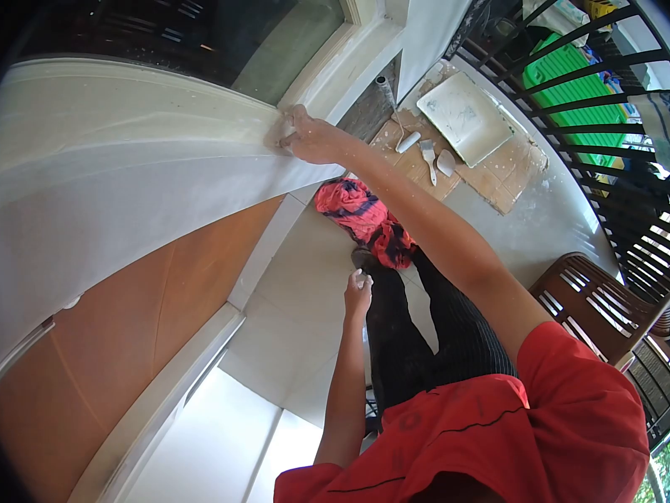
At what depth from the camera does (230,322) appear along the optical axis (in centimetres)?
132.1

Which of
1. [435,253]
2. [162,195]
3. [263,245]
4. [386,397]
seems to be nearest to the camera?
[162,195]

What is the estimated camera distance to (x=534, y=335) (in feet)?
0.572

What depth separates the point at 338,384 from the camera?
1.335ft

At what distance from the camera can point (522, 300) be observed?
0.677 ft

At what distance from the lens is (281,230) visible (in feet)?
3.873

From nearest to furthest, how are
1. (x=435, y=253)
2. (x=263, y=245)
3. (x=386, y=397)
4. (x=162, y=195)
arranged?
(x=162, y=195) → (x=435, y=253) → (x=386, y=397) → (x=263, y=245)

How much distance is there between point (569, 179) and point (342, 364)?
1292 millimetres

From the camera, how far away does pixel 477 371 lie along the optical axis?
1.359 feet

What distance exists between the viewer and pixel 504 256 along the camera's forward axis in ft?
3.484

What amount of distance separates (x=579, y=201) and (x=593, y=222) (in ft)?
0.457

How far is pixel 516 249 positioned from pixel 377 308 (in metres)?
0.787

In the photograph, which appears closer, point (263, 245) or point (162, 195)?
point (162, 195)

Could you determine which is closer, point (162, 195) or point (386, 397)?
point (162, 195)

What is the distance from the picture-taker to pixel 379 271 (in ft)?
3.573

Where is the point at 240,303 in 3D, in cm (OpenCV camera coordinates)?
(-54.3, 28.8, 138.3)

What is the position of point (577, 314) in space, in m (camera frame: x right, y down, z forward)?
(1.001, 0.249, 0.684)

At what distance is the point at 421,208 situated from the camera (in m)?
0.277

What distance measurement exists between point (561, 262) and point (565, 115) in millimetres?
757

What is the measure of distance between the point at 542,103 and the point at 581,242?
0.796 m

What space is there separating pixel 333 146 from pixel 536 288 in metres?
1.320

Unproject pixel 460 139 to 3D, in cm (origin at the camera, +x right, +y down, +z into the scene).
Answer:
(50.2, -46.6, 88.9)
